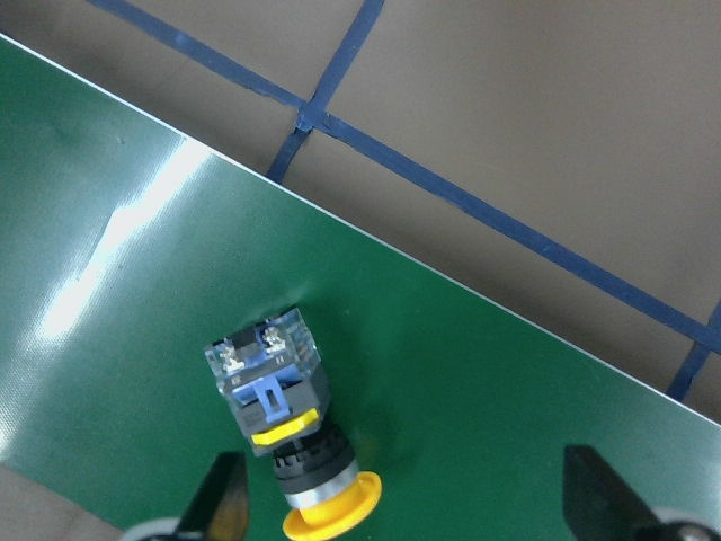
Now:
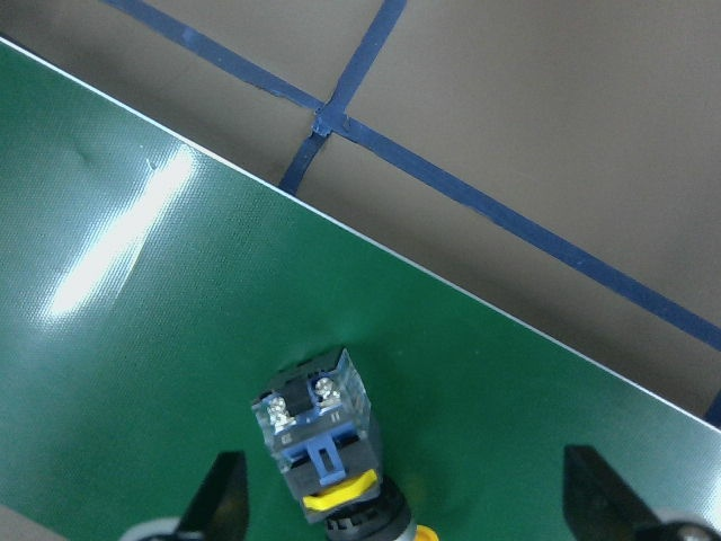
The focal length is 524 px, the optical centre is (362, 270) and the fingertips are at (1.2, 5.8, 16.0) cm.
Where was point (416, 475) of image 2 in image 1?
[363, 425]
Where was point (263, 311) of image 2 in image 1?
[229, 278]
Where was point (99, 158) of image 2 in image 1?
[73, 132]
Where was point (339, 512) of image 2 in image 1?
[285, 448]
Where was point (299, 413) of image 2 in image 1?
[247, 357]
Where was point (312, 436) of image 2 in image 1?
[259, 378]
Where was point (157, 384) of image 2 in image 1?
[125, 341]
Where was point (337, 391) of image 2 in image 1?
[282, 338]
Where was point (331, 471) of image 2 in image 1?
[277, 410]
